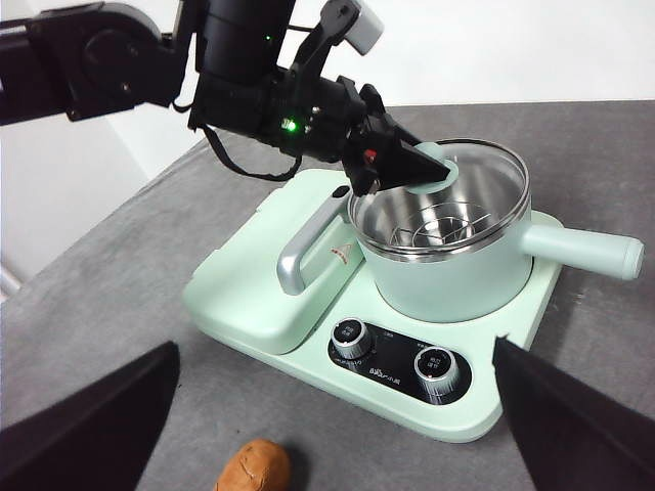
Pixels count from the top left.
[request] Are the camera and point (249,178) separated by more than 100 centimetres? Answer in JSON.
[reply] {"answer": false}
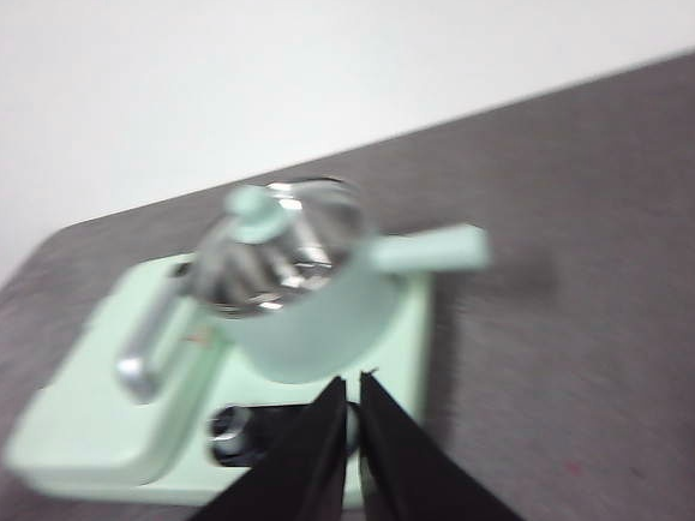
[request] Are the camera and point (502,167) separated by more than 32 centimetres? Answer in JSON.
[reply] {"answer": true}
